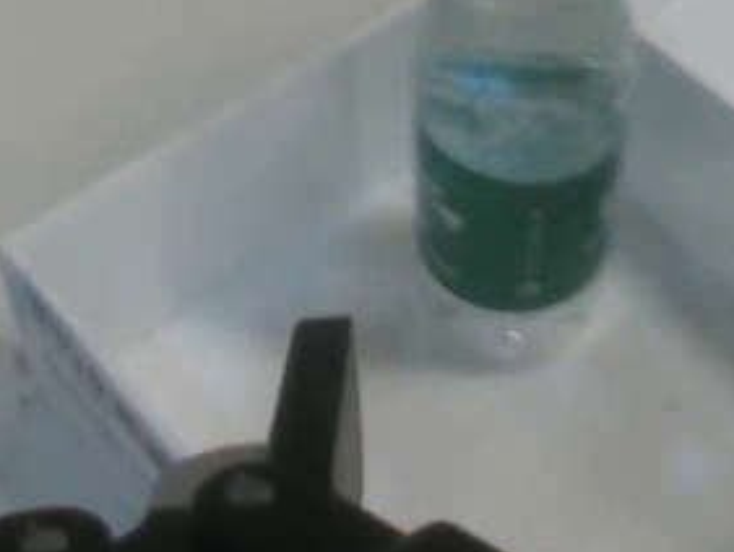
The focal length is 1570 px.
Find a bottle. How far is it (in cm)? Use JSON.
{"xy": [524, 50], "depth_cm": 40.2}
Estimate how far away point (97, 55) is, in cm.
58.2
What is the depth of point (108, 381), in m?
0.400
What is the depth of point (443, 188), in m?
0.436
